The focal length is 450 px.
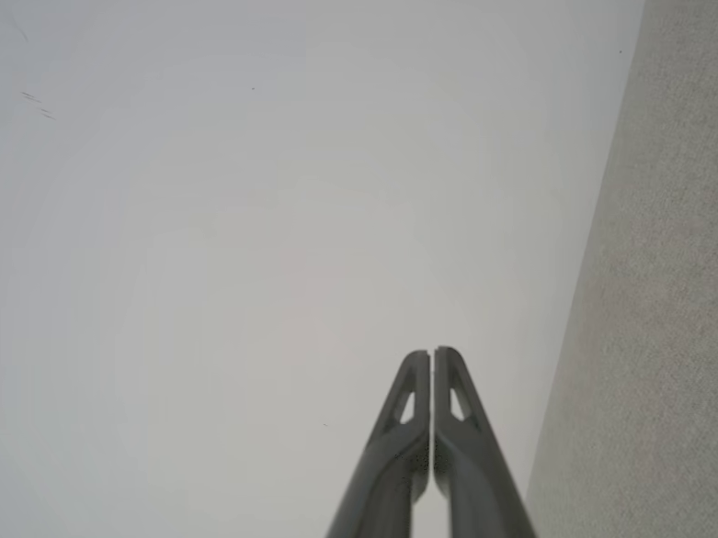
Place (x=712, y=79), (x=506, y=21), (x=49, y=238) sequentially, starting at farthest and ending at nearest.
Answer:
(x=49, y=238)
(x=506, y=21)
(x=712, y=79)

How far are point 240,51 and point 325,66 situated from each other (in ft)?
0.303

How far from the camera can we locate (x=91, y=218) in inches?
24.37

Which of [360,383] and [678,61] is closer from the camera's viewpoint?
[678,61]

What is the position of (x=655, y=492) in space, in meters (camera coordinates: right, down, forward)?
(0.166, 0.127, 0.231)

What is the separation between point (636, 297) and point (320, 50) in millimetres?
422

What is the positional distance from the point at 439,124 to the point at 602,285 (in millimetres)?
291

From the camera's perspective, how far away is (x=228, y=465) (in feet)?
2.557

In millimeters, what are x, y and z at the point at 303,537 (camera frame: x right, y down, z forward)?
(-100, 499, 846)

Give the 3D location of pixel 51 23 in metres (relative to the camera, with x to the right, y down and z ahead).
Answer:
(-0.321, -0.258, 0.524)

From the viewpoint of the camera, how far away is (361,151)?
1.838 ft

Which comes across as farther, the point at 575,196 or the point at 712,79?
the point at 575,196

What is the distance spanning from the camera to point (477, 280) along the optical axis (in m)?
0.611

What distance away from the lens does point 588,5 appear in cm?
46.2

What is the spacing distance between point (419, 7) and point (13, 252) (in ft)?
1.954

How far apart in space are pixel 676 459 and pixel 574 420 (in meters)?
0.173

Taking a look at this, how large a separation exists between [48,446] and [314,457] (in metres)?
0.422

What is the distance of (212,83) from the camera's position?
53.8 centimetres

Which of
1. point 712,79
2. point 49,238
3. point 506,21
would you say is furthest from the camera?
point 49,238

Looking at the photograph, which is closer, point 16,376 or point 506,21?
point 506,21

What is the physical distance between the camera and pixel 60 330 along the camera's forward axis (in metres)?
0.694

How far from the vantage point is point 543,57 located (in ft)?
1.615

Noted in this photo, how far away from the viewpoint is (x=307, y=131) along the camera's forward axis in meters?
0.556
